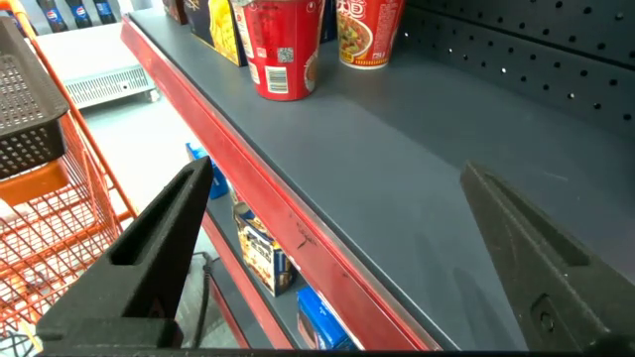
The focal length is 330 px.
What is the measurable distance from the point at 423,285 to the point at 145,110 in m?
1.907

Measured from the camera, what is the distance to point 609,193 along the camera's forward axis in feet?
0.892

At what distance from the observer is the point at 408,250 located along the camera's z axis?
9.14 inches

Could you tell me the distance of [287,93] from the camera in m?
0.368

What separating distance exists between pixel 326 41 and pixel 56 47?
1.668 meters

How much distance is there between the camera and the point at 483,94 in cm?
38.7

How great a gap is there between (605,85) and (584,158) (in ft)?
0.272

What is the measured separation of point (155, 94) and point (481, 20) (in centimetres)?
183.3

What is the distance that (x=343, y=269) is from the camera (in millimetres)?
226

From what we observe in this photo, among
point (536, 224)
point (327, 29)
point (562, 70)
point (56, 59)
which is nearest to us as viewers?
point (536, 224)

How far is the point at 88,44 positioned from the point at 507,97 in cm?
188.8

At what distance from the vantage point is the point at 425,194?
27.0 cm

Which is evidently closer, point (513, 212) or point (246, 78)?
point (513, 212)

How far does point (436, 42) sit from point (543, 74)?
0.458 feet

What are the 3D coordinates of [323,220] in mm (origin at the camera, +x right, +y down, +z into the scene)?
(6, 35, 254)

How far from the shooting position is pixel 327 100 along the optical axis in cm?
37.5

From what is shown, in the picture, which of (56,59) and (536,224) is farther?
(56,59)

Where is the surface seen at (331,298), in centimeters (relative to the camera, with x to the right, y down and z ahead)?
(1.2, 9.1, 24.1)

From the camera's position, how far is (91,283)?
71mm

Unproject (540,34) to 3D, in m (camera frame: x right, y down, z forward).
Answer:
(0.240, -0.152, 0.347)

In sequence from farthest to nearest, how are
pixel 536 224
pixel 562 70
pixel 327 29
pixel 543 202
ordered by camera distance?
pixel 327 29 → pixel 562 70 → pixel 543 202 → pixel 536 224

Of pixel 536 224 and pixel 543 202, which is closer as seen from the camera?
pixel 536 224

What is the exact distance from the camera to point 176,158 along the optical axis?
1533mm
